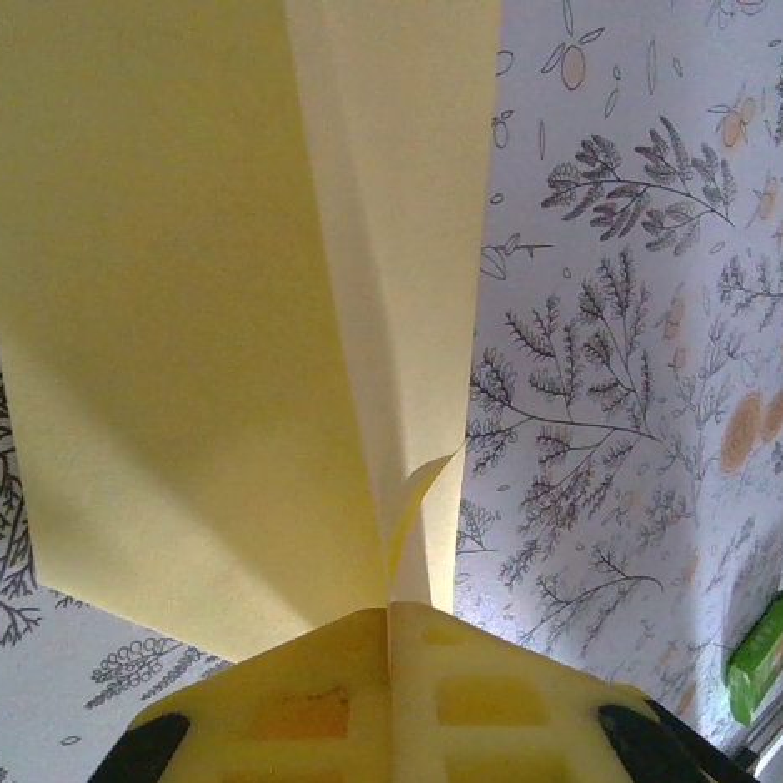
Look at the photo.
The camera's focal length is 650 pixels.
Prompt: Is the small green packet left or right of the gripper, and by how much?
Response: right 8.8 in

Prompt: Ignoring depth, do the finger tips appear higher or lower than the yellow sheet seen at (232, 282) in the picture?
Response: lower

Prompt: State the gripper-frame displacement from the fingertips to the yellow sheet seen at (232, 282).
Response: left 1.0 in, up 1.7 in and forward 1.3 in

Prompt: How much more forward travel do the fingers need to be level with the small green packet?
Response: 8.3 in

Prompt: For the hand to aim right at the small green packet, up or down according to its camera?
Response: down

